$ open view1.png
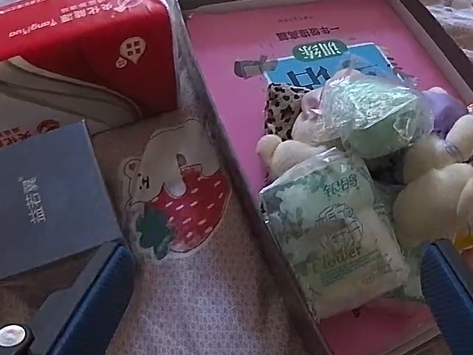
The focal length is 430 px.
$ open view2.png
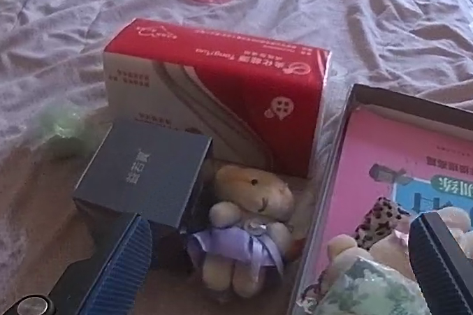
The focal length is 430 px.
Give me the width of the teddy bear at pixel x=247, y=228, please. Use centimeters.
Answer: 5.9 cm.
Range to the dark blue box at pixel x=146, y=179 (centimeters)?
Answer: 25.9 cm.
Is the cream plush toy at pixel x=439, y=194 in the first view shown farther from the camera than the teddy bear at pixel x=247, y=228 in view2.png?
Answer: No.
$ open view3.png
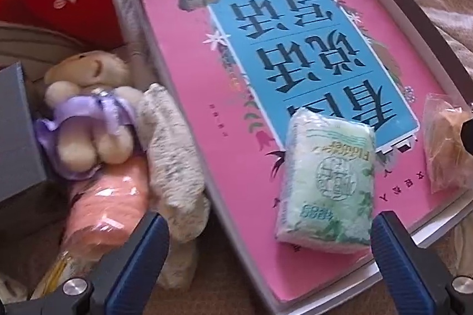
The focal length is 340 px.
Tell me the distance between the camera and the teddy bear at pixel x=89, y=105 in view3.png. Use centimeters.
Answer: 15.6 cm.
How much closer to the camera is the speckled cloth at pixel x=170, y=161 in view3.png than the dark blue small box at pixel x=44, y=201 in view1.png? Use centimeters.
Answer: 4.3 cm.
